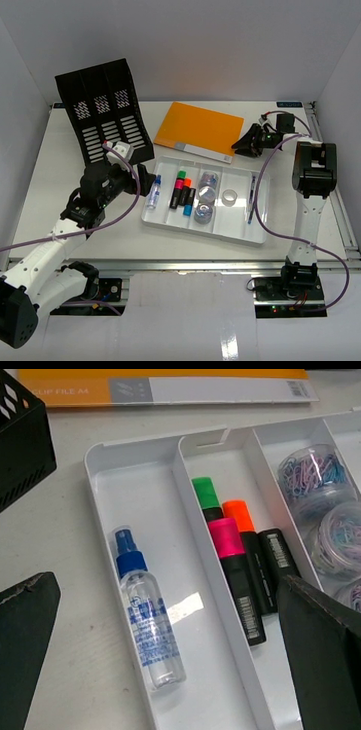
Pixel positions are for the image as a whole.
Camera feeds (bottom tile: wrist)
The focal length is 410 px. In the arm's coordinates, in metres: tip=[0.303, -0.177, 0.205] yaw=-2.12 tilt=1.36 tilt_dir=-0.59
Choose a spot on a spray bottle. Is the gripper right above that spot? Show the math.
Spray bottle: pixel (148, 621)
Going straight down, the gripper lands at: (133, 659)
Gap right in the picture ≈ 0.010 m
Gap up in the picture ≈ 0.028 m
Picture right, in the arm's axes = (cos(yaw), sin(yaw)) = (cos(-2.12), sin(-2.12)) = (-0.522, -0.853)
Picture up, in the arm's axes = (-sin(yaw), cos(yaw)) = (0.853, -0.522)
Move = gap right * picture right + gap up * picture up = 0.010 * (-0.522, -0.853) + 0.028 * (0.853, -0.522) = (0.019, -0.023) m
New position = tip + move = (0.303, -0.177) + (0.019, -0.023) = (0.322, -0.200) m
Distance to move = sqrt(0.019^2 + (-0.023)^2) = 0.030 m
Lined up (within 0.02 m)? 0.030 >= 0.02, so no
